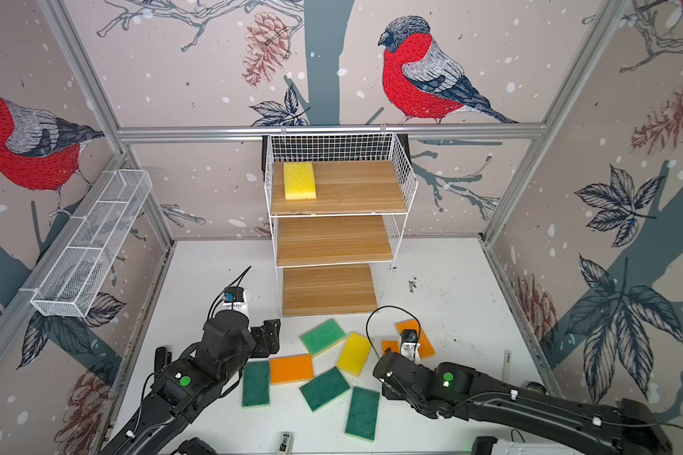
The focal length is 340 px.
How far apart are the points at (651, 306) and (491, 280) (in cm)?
47.2
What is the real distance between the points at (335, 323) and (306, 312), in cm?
9.2
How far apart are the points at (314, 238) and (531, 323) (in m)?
0.738
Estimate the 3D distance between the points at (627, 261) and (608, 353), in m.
0.213
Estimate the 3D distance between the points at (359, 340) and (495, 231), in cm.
68.3
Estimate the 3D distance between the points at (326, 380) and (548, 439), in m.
0.501
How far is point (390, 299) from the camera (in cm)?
105.0
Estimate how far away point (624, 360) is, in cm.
71.9
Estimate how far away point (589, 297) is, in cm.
80.3
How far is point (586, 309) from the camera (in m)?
0.818
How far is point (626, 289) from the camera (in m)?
0.705
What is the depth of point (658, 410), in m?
0.646
